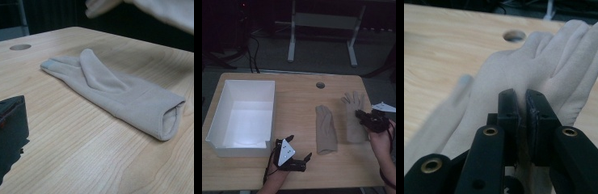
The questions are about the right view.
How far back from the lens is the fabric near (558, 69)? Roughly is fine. 14 cm
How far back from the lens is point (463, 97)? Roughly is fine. 28 cm
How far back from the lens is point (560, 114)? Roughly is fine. 12 cm
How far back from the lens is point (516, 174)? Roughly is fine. 9 cm
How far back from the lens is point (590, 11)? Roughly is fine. 162 cm
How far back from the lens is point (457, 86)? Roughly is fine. 30 cm
